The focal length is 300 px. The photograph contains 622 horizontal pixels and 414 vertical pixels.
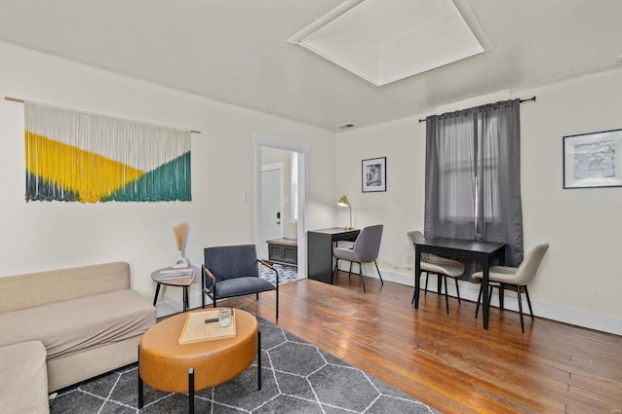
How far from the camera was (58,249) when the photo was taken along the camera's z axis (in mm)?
2594

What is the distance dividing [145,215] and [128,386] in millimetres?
1638

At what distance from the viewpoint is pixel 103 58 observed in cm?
259

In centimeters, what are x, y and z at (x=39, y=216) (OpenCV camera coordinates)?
(-231, 8, 252)

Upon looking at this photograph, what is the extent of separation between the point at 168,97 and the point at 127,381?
2710mm

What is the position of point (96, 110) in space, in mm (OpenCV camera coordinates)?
(-2029, -911, 2791)

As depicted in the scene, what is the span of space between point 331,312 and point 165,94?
3041mm

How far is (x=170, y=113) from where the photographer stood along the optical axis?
10.8 feet

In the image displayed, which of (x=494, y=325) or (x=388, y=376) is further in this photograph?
(x=494, y=325)

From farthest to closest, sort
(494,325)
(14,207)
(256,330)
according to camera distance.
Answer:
(494,325) → (14,207) → (256,330)

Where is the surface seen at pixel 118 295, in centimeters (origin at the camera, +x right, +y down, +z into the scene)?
(-168, 77, 258)

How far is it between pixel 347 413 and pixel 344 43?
279 centimetres

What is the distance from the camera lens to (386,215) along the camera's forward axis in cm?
468

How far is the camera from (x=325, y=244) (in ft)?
14.9

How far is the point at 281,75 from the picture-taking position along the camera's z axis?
295 centimetres

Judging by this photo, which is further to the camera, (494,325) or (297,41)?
(494,325)

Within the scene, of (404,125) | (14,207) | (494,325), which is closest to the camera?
(14,207)

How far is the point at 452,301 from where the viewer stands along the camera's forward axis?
369cm

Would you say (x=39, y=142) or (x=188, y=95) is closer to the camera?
(x=39, y=142)

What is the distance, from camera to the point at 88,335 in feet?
6.62

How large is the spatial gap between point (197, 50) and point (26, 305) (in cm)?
245

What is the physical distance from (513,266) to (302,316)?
2.43m

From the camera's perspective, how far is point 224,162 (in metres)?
3.74
